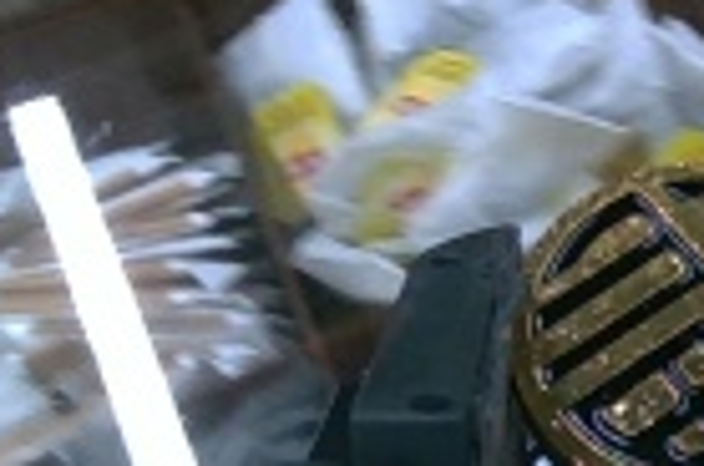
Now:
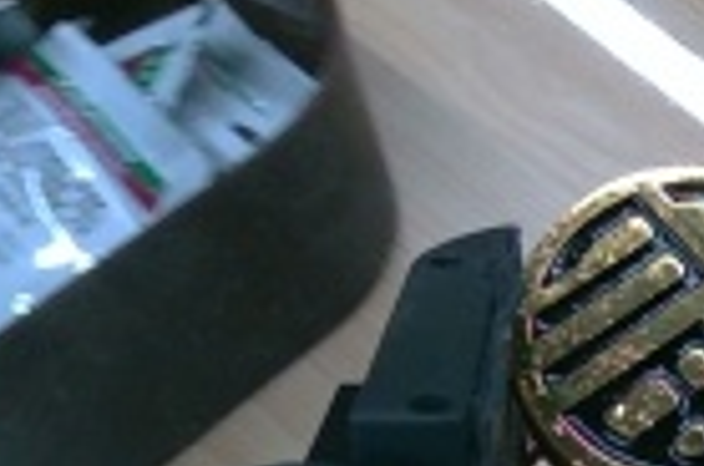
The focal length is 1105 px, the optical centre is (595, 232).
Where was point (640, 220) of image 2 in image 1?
moved
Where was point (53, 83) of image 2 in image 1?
out of view
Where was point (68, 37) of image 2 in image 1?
out of view
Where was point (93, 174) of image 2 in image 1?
out of view
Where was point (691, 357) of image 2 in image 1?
moved
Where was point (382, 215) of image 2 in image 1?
out of view
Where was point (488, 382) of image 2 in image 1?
on the gripper
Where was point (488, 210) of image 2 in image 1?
out of view
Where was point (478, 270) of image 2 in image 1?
on the gripper
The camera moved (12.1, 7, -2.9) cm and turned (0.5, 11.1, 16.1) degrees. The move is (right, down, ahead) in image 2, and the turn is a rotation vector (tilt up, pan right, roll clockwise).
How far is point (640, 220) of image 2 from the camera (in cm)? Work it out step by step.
In image 1: it moved, so can't triangulate
Estimated depth ≈ 9.8 cm
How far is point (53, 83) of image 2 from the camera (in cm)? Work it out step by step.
In image 1: out of view, so can't triangulate
Estimated depth ≈ 23.7 cm
